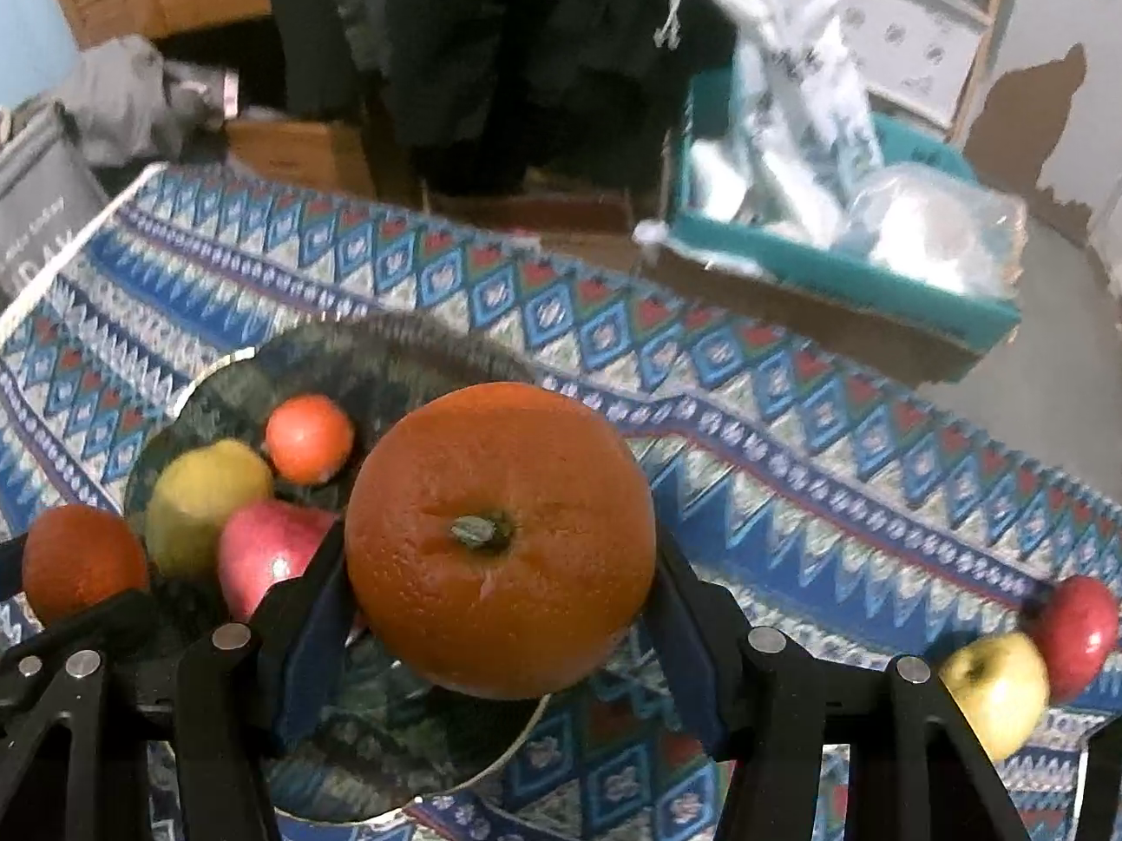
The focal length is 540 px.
* **the bigger orange seen at column 500, row 528 measured width:** 6 cm
* **line length the red apple seen at column 268, row 541 to the plate seen at column 393, row 740:** 11 cm
* **the plate observed depth:** 20 cm
* **closest to lens, the bigger orange seen at column 500, row 528 or the red apple seen at column 268, row 541:** the bigger orange
